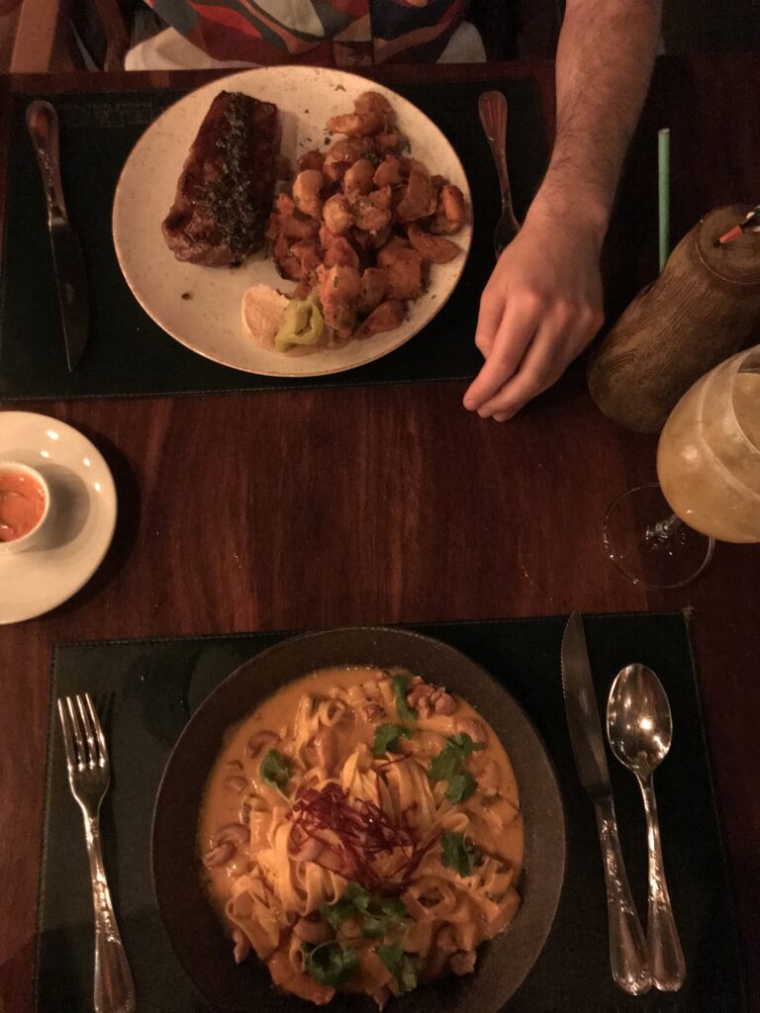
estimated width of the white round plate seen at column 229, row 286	0.255 metres
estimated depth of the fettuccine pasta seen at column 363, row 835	0.522 metres
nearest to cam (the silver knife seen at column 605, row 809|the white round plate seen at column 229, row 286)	the silver knife
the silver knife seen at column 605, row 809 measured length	0.233 metres
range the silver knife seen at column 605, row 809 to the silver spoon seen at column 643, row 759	0.040 metres
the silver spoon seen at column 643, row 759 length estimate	0.203 metres
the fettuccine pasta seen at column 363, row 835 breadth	0.197 metres
